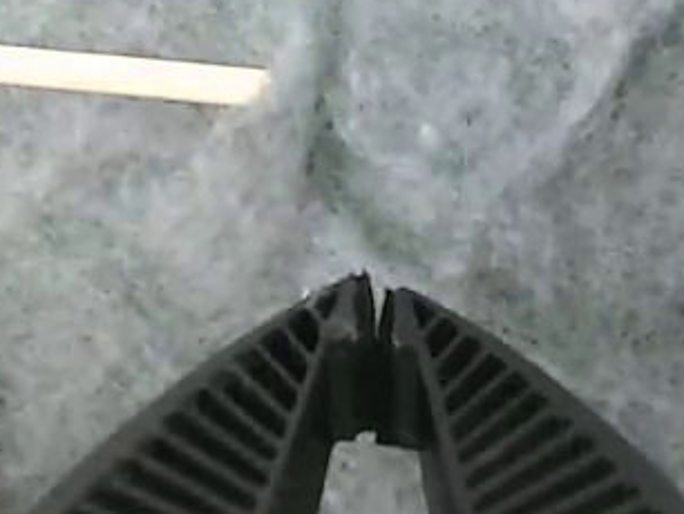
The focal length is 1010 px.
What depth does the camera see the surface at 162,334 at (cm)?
14.8 cm
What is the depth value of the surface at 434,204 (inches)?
5.6 in
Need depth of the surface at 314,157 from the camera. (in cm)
14.6 cm
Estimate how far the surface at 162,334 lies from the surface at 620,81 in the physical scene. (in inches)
2.9 in
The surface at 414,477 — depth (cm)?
14.0 cm
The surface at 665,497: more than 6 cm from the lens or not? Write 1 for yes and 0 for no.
1
